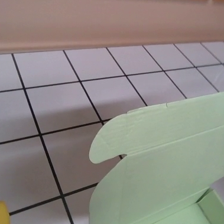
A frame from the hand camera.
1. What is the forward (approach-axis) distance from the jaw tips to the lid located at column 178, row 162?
Something like 12.6 centimetres.
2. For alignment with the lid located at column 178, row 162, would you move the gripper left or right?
That's right.
